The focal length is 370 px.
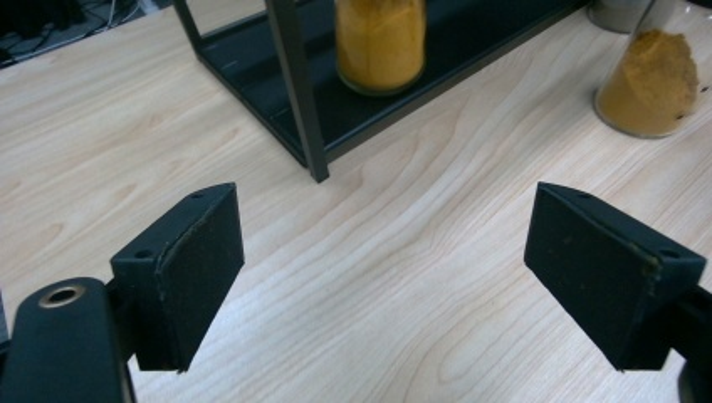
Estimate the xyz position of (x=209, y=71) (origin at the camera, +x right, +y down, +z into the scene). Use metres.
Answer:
(-0.138, -0.122, 0.339)

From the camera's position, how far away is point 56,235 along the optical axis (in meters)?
0.23

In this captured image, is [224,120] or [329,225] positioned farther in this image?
[224,120]

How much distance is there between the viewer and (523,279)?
0.19 m

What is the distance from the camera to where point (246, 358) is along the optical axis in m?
0.18

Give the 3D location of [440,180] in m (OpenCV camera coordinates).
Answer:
(0.054, -0.014, 0.235)

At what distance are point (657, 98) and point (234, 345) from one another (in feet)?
0.95

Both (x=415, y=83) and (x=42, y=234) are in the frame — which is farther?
(x=415, y=83)

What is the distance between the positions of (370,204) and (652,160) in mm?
185

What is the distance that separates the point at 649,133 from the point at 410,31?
0.18 m

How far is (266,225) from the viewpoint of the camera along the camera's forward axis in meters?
0.22

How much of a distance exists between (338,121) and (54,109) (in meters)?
0.26

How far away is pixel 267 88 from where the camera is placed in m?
0.30

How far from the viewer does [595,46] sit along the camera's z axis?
31.6cm

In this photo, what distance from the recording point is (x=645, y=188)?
22.1cm

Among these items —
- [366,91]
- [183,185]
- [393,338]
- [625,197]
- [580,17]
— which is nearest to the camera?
[393,338]

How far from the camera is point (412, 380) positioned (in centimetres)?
16.7

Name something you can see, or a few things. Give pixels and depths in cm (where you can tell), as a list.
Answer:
- black rack (299, 93)
- spice jar (380, 42): 25.2 cm
